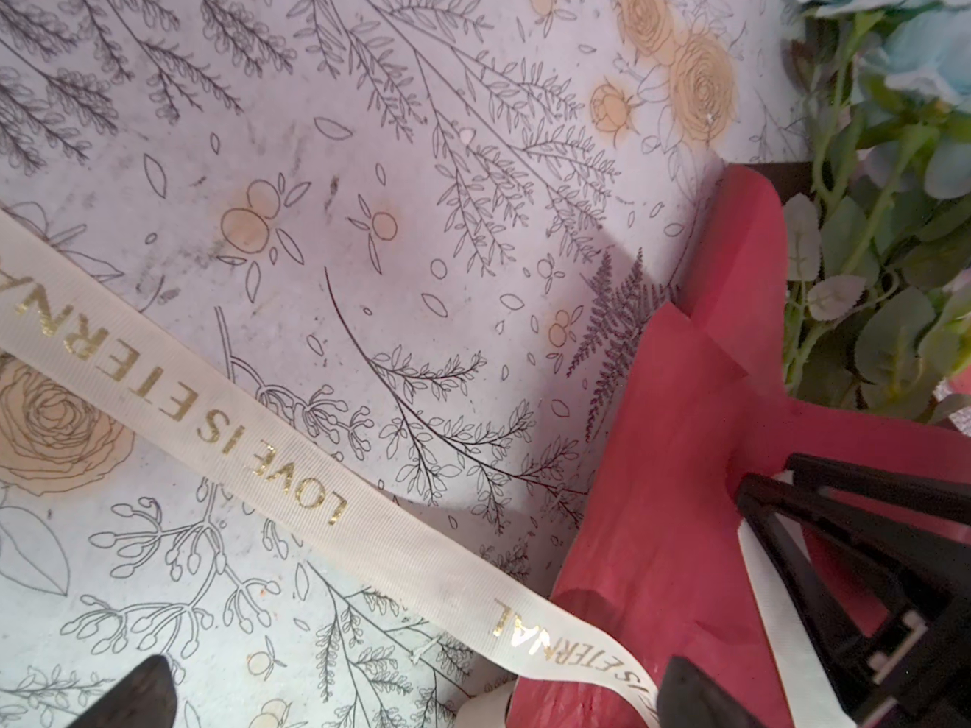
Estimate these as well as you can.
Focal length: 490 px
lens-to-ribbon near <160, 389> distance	5.2 inches
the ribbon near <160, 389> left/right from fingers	left 2.7 inches
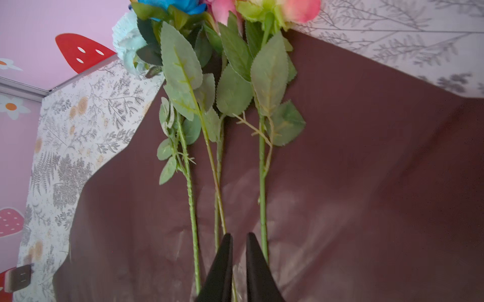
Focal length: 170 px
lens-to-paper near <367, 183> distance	5.1 inches
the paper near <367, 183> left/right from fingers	right 3.9 inches
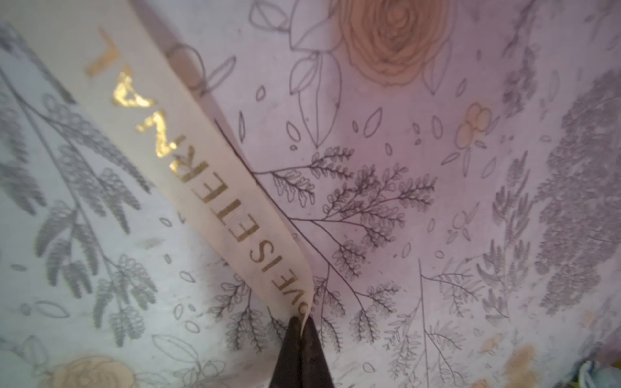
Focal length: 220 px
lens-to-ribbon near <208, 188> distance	2.7 inches
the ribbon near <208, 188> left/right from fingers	left 1.1 inches
